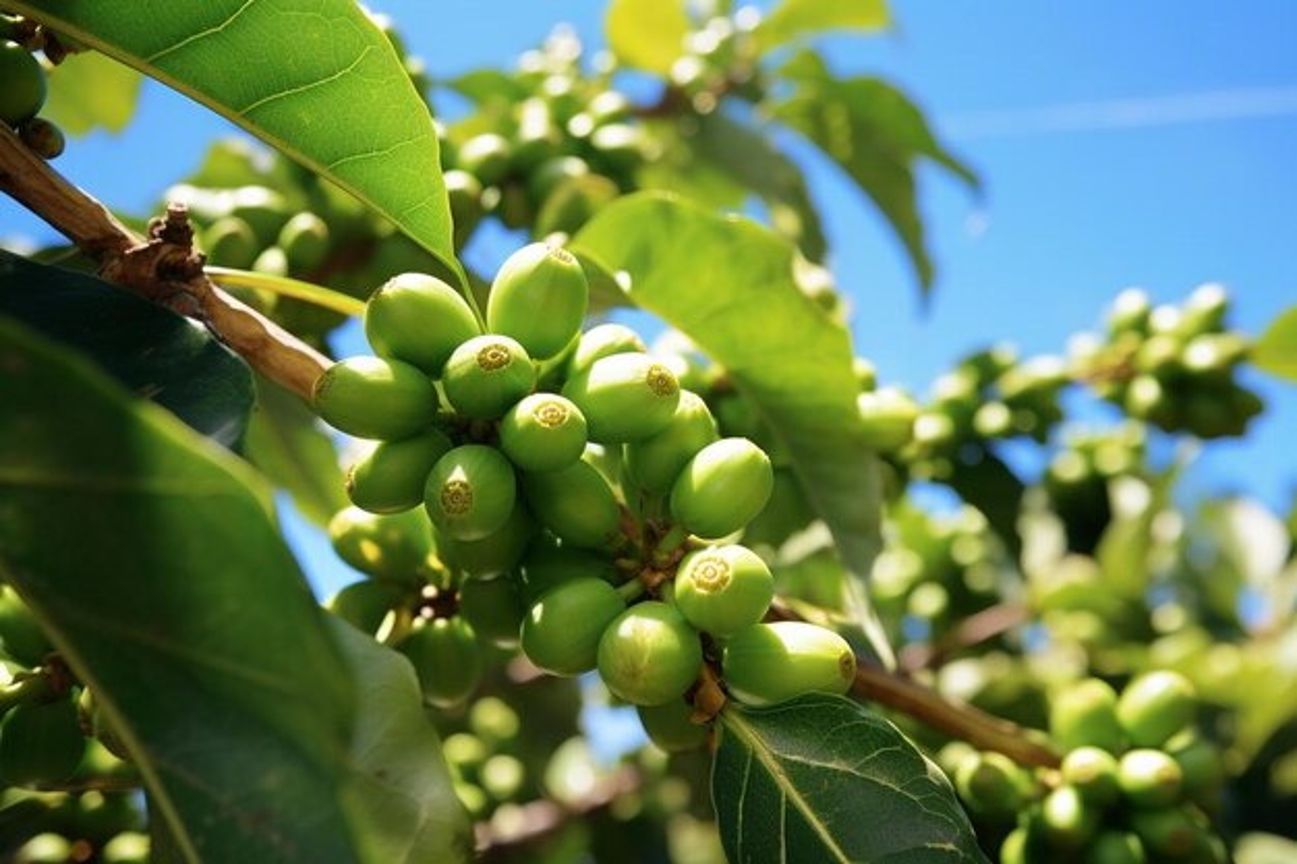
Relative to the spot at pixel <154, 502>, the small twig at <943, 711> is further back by 3.3 inches.
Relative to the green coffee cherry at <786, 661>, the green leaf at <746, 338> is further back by 2.1 inches.
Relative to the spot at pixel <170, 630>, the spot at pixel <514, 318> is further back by 2.1 inches.
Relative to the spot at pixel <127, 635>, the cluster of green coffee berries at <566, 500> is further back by 1.9 inches.
